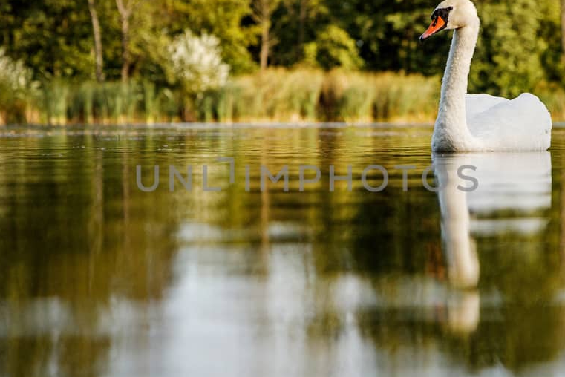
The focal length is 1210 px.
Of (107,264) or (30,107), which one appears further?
(30,107)

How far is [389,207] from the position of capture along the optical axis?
8.65 metres

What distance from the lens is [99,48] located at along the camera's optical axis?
1869 inches

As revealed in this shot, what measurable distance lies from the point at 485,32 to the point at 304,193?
43.5m

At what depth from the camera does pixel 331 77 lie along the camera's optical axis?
124ft

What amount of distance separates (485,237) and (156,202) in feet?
11.2

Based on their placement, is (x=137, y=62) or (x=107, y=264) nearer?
(x=107, y=264)

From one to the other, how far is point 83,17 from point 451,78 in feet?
132

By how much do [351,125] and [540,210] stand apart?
2617cm

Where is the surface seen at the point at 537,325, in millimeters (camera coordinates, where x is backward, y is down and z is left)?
(-4232, 479, -891)

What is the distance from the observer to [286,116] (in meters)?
35.6

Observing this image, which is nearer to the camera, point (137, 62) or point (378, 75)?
point (378, 75)

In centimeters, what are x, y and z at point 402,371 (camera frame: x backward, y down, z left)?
(-362, 55, -36)

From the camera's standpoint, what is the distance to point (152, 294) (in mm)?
5004

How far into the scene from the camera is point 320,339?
409 cm

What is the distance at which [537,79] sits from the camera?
175 feet

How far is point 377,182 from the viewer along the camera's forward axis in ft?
37.1

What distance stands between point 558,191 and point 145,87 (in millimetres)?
27261

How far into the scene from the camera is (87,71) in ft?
180

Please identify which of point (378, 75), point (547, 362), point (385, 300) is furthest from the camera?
point (378, 75)

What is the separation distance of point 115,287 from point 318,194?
5032 millimetres

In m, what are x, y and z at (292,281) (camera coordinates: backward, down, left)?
(-5.31, 0.41, -0.04)

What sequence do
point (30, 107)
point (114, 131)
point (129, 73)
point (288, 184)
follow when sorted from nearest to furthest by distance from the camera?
point (288, 184) → point (114, 131) → point (30, 107) → point (129, 73)
